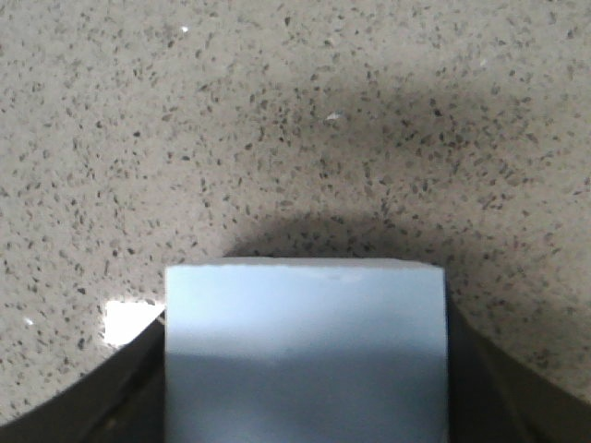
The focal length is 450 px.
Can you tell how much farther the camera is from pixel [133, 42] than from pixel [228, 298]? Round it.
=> around 7cm
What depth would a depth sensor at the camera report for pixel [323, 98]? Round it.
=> around 16cm
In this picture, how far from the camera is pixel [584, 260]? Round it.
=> around 15cm
